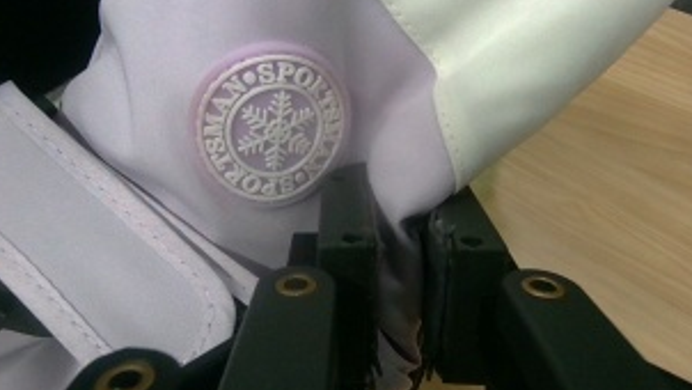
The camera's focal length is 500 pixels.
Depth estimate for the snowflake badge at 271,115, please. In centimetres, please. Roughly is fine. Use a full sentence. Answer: Looking through the camera, the snowflake badge at 271,115 is about 9 centimetres away.
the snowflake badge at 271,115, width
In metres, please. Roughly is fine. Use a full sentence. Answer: Width-wise, the snowflake badge at 271,115 comes in at 0.03 metres.
